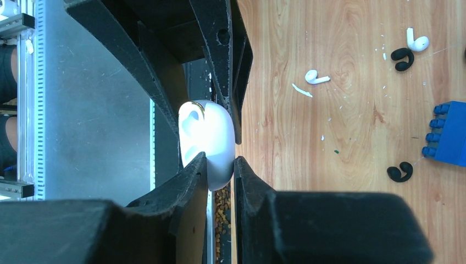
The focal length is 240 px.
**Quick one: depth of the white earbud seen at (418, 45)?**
269 millimetres

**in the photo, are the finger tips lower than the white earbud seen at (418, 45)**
yes

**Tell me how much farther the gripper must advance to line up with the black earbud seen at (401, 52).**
165 millimetres

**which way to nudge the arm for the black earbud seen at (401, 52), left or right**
right

